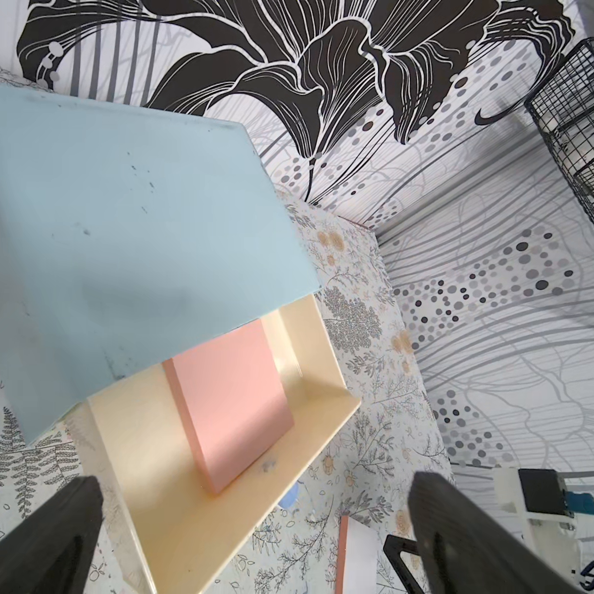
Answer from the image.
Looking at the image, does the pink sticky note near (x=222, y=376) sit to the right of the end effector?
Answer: no
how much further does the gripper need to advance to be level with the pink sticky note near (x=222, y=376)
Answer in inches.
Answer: 4.0in
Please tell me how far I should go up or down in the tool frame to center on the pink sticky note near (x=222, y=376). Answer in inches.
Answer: down 1.8in
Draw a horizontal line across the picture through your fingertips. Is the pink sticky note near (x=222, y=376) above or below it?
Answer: above
